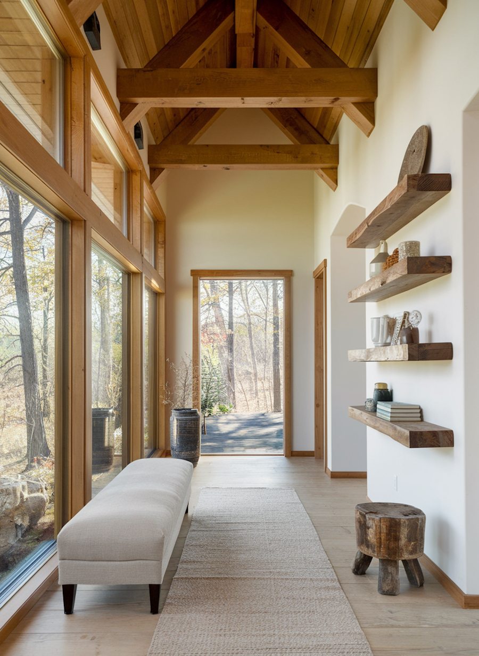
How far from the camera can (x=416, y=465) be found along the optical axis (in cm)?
306

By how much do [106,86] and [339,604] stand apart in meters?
3.42

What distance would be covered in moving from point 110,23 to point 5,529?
11.1ft

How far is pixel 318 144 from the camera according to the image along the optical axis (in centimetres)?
561

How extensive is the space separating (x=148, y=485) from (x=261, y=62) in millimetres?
5044

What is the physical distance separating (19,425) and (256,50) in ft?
16.6

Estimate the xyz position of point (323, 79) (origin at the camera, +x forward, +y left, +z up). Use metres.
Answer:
(3.85, -0.64, 1.90)

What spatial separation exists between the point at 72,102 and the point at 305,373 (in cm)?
447

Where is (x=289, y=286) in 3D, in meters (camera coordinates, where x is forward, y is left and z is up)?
(6.54, -0.65, 0.53)

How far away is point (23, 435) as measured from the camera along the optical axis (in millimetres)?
2346

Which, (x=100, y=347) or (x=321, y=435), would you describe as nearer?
(x=100, y=347)

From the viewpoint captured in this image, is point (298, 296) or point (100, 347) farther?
point (298, 296)

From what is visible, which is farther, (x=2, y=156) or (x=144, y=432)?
(x=144, y=432)

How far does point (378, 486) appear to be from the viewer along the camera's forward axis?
3.93m

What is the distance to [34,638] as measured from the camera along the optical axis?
85.2 inches

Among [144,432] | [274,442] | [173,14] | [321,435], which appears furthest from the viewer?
[274,442]

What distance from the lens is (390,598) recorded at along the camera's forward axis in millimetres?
2541

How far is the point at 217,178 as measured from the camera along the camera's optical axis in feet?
21.7

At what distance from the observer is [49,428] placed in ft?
8.90

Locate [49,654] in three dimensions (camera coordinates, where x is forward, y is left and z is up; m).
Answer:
(2.05, 0.77, -1.33)

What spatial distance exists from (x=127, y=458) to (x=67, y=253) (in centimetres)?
227

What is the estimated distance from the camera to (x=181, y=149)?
5.29 metres

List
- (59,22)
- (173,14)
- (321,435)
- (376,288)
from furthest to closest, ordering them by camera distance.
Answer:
(321,435) > (173,14) > (376,288) > (59,22)
